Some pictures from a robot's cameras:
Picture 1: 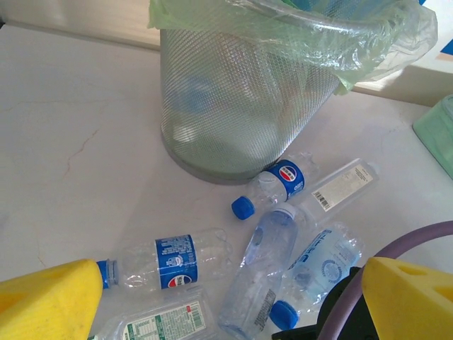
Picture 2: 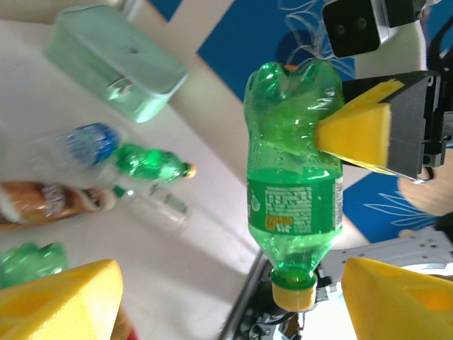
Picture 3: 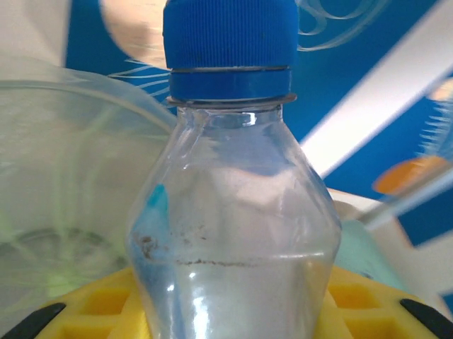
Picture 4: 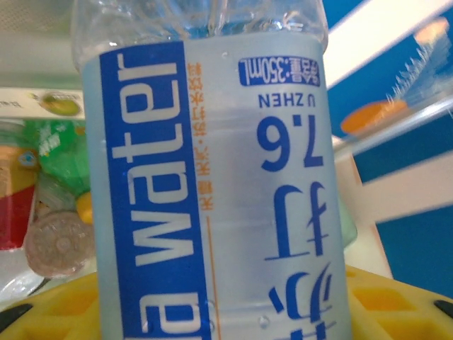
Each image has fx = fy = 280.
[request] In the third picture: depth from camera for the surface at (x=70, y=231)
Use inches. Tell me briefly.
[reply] It's roughly 17.2 inches from the lens.
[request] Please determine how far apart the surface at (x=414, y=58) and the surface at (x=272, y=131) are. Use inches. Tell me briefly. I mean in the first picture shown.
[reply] Best guess: 6.2 inches.
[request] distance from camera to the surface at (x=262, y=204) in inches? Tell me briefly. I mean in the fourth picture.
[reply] That's 2.2 inches.
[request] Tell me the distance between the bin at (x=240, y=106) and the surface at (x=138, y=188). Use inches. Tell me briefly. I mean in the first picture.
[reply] Looks like 8.0 inches.
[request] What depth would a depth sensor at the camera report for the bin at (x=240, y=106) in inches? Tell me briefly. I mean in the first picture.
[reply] 11.5 inches from the camera.
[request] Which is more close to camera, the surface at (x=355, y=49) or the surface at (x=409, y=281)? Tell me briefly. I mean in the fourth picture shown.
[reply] The surface at (x=355, y=49), by the look of it.
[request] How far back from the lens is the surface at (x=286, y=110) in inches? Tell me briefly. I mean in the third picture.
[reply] 18.7 inches from the camera.
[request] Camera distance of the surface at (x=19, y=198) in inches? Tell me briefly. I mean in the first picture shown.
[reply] Around 13.9 inches.
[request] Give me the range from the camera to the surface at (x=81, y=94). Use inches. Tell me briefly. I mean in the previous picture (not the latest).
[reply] 10.9 inches, roughly.
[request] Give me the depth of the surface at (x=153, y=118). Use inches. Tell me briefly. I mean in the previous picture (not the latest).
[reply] Somewhere near 11.6 inches.
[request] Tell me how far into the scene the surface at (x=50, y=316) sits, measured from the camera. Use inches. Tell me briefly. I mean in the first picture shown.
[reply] The camera is 2.7 inches from the surface at (x=50, y=316).
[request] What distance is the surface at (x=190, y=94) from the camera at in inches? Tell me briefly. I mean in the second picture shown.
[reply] Its depth is about 31.6 inches.
